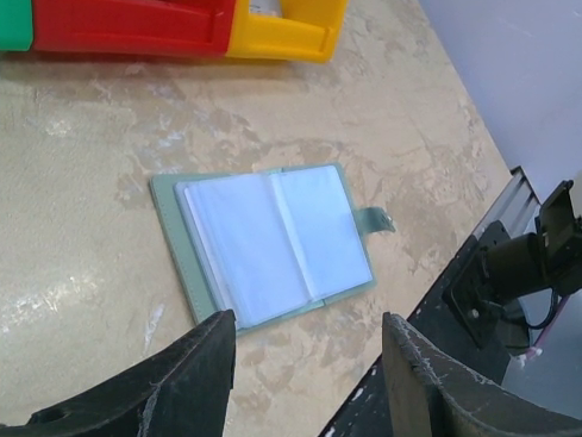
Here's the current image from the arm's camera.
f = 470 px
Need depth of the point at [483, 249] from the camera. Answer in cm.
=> Roughly 50.5cm.
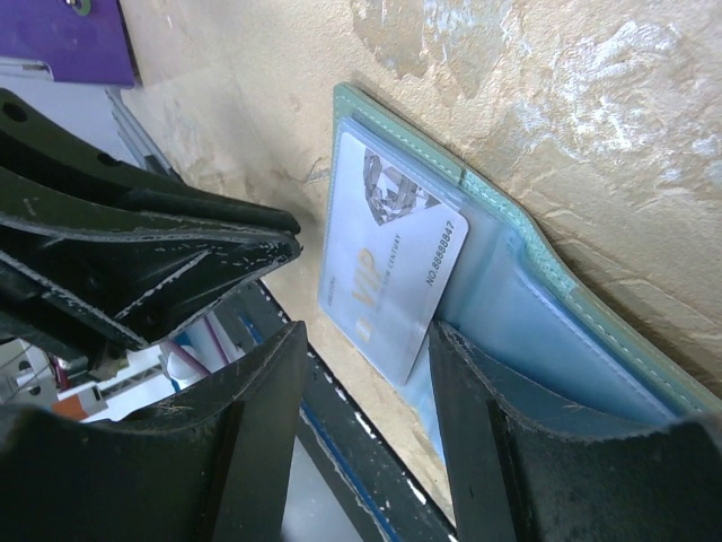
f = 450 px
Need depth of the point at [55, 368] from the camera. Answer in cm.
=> Roughly 104.9cm.
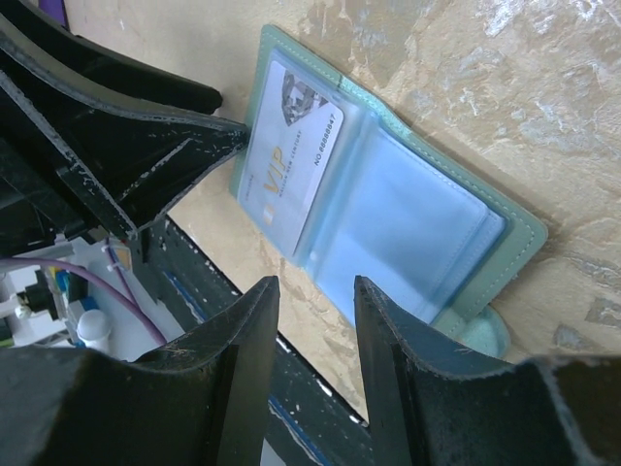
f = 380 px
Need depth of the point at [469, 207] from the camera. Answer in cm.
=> Roughly 12.9cm.
